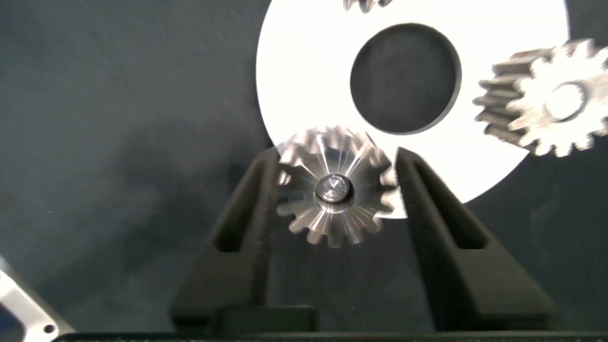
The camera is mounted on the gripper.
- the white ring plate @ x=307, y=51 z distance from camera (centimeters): 14
